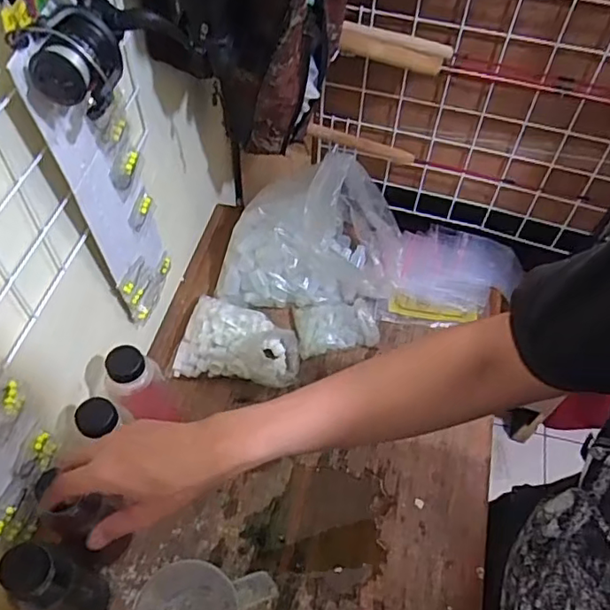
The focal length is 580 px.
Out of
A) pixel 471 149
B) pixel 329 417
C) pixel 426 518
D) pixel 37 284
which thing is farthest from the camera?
pixel 471 149

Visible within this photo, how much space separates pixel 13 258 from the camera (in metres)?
0.48

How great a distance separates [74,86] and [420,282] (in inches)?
23.69

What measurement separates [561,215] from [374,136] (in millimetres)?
313

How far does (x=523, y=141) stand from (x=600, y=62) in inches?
5.60

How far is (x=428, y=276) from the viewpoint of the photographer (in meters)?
0.89

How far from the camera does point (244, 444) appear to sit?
456 mm

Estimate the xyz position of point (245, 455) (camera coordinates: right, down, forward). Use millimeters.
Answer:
(-47, 119, 453)

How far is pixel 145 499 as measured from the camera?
1.458 ft

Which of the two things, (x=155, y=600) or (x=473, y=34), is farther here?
(x=473, y=34)

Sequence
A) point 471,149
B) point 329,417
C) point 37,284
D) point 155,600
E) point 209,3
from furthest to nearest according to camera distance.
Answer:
point 471,149, point 155,600, point 209,3, point 37,284, point 329,417

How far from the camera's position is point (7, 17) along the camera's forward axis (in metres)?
0.39

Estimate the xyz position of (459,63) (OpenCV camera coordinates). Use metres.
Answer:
(0.197, -0.308, 0.746)

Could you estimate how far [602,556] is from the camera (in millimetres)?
366

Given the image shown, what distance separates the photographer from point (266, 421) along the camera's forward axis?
46.3 cm

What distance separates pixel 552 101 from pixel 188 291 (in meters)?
0.57

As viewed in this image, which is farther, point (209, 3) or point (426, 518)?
point (426, 518)

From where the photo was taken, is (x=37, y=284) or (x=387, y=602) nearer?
(x=37, y=284)

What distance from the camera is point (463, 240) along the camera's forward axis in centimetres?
96.1

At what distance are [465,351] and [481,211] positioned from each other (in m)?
0.55

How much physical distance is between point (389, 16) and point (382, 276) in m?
0.36

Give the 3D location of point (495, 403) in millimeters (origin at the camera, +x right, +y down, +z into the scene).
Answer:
(150, 78, 457)

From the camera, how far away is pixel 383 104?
84.9cm
